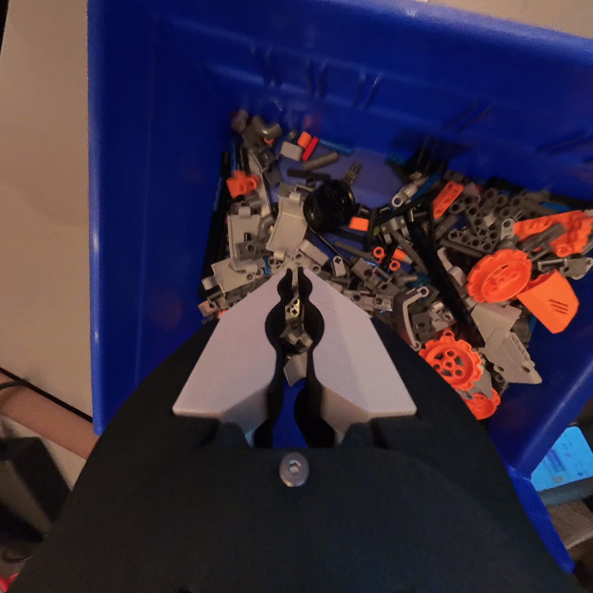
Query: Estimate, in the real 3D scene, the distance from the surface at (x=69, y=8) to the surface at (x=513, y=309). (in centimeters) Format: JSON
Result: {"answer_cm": 36.6}
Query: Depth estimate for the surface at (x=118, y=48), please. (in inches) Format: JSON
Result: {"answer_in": 3.6}
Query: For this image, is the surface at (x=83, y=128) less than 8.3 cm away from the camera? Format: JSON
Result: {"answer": false}
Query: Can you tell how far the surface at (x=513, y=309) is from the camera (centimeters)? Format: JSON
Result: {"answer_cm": 17.4}
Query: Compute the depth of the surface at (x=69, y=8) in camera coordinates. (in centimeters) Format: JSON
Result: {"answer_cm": 16.8}
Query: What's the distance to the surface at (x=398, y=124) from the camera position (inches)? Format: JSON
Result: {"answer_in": 5.2}
